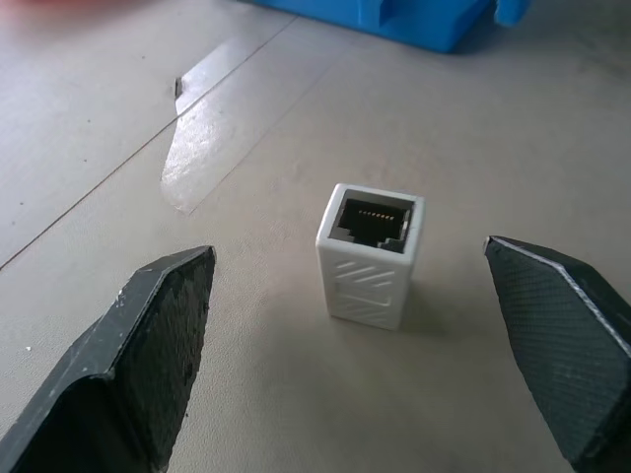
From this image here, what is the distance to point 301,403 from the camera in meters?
0.099

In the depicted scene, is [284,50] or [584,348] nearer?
[584,348]

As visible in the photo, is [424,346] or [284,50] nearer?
[424,346]

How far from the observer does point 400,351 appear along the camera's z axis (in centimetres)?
10.4

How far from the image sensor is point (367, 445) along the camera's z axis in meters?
0.092

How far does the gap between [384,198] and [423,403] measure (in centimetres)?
5.2

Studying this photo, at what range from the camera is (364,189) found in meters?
0.098

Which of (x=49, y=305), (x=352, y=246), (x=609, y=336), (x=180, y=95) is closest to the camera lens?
(x=609, y=336)

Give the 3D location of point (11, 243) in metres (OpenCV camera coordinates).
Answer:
(-0.114, 0.002, 0.143)

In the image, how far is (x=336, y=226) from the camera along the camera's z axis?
0.094 metres

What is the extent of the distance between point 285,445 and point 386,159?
0.106 meters

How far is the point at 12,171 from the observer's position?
0.551 ft

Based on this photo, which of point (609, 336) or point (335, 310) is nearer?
point (609, 336)

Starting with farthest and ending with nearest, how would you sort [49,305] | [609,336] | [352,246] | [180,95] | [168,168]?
[180,95] > [168,168] > [49,305] > [352,246] > [609,336]

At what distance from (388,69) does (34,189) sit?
0.547 feet

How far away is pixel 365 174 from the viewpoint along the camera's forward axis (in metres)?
0.148

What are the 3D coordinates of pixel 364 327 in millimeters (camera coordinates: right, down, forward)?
(14, 25, 110)

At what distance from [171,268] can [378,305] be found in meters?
0.051

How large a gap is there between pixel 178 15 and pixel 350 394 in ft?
0.818

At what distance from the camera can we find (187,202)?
0.488 ft

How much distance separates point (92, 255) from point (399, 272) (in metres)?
0.110

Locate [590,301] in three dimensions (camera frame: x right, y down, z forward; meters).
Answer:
(0.045, 0.010, 0.064)

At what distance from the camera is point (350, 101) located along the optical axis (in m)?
0.175
